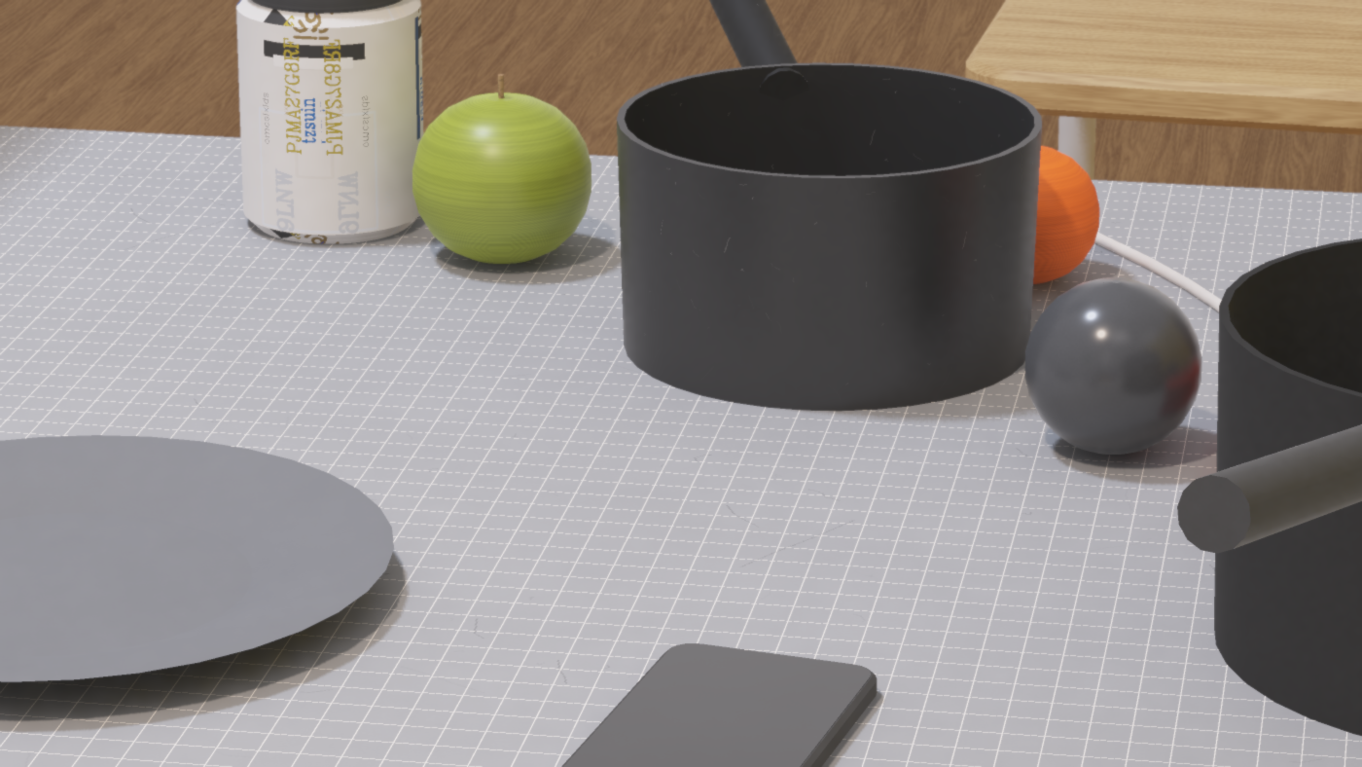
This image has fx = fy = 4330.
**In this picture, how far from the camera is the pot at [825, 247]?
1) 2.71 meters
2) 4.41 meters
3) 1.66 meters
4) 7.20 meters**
3

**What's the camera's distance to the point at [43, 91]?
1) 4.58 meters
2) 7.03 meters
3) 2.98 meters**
1

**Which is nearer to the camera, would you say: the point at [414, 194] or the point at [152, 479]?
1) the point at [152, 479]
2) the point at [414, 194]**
1

